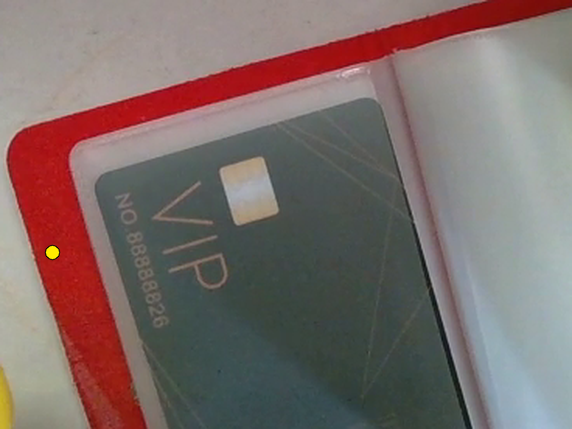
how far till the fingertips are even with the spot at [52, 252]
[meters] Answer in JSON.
{"result_m": 0.029}

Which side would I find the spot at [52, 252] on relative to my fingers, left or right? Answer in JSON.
{"result": "left"}

